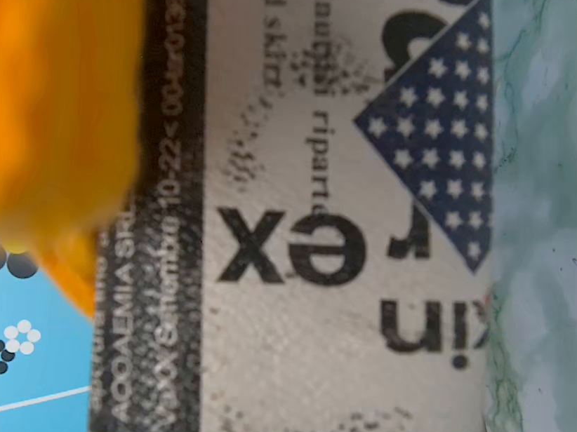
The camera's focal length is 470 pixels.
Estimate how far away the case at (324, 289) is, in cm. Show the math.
Physical size ≈ 5.5 cm
Edge pixels: (98, 285), (488, 292)
Size in pixels = sqrt((488 - 98)^2 + (292 - 285)^2) = 390 px
Distance from the camera = focal length * physical size / size in pixels = 470 * 5.5 / 390 = 6.6 cm
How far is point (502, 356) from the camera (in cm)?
24.0
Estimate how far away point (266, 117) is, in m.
0.063
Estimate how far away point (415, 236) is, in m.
0.066
